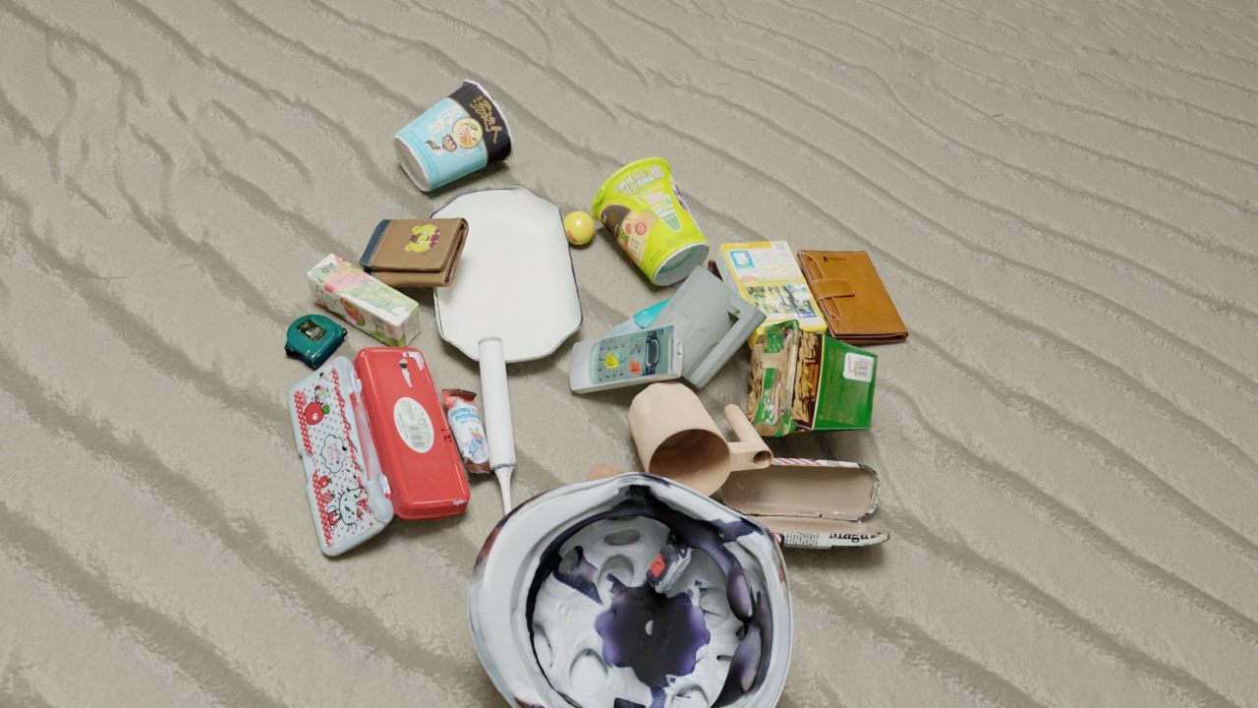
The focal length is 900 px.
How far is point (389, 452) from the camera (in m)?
0.851
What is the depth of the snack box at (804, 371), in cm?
93.9
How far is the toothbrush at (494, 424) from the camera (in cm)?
90.0
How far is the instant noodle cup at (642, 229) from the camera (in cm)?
107.0
